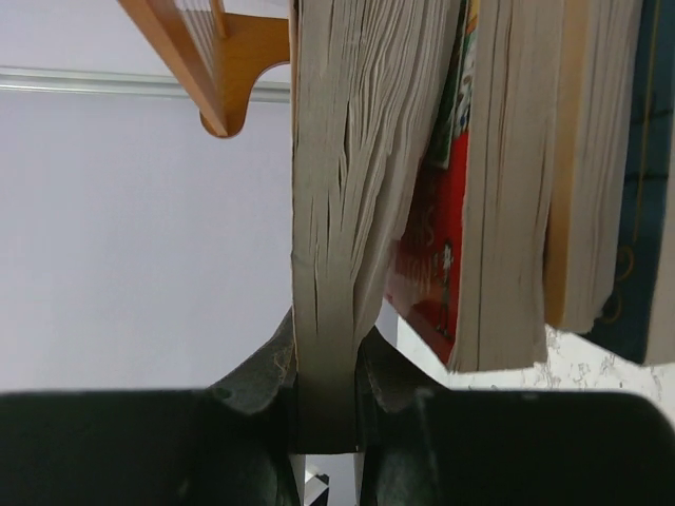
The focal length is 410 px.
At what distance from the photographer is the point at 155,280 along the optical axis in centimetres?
76.2

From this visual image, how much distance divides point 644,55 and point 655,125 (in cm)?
1.3

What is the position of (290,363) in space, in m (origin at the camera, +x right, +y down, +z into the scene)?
(-0.010, 0.024, 0.092)

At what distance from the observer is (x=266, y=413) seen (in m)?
0.05

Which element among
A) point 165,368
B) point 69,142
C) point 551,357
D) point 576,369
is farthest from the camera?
point 165,368

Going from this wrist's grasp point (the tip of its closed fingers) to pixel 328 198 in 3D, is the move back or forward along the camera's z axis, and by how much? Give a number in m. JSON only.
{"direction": "back", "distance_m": 0.062}

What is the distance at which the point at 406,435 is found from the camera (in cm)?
4.5

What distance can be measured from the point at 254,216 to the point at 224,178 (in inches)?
3.45

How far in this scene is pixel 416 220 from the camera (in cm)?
10.6

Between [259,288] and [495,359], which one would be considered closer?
[495,359]

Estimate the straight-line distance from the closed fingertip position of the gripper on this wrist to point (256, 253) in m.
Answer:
0.65

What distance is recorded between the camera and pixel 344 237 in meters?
0.09

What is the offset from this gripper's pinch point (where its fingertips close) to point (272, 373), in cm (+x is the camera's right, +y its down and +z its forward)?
(-1.1, 0.4, -6.4)

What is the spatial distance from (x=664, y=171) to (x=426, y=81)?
4.7cm

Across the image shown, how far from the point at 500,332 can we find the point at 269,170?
71.4cm

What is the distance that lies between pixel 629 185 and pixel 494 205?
0.086 feet

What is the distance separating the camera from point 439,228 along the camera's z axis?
92mm

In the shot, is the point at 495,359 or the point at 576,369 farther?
the point at 576,369

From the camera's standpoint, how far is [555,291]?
0.08 m

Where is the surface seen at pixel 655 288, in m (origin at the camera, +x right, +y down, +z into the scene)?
(0.060, 0.007, 0.077)

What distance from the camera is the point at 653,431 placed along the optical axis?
33mm

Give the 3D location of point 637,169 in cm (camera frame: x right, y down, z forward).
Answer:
(5.8, -1.6, 7.8)

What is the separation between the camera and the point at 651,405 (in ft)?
0.11

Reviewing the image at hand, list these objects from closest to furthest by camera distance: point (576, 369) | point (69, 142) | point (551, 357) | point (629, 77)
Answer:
point (629, 77)
point (576, 369)
point (551, 357)
point (69, 142)

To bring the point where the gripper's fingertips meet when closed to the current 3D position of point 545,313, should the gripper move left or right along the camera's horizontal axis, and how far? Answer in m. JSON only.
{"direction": "right", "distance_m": 0.046}

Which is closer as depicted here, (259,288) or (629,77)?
(629,77)

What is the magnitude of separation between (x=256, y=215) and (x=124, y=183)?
0.771ft
